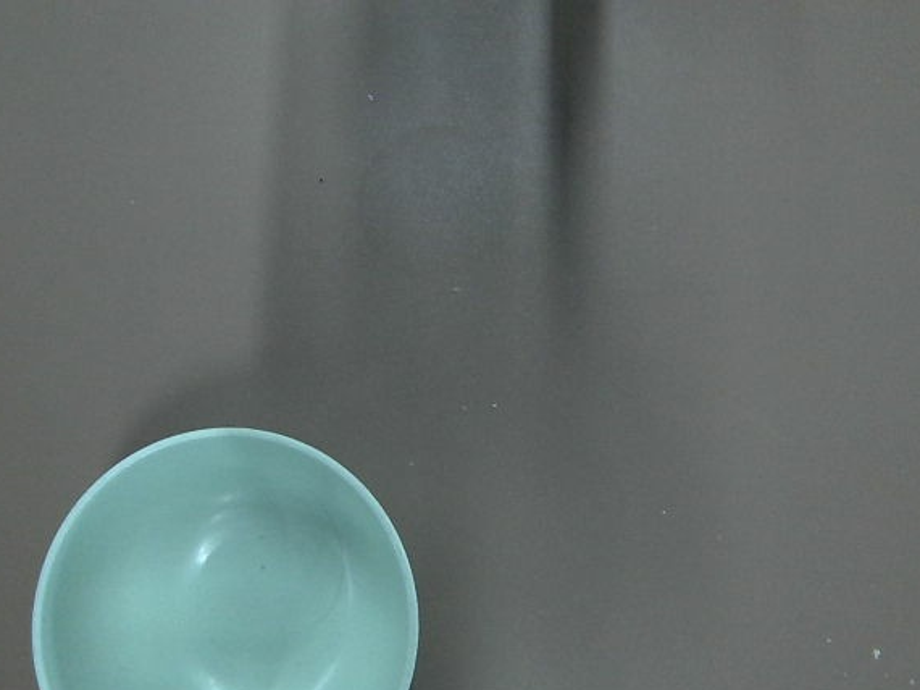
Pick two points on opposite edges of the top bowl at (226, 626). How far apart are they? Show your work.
Physical size ≈ 13.4 cm
Edge pixels: (34, 601), (415, 601)
Apparent size = 415 - 34 = 381 px
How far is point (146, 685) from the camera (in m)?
0.29
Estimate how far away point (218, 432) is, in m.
0.27
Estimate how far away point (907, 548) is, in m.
0.31
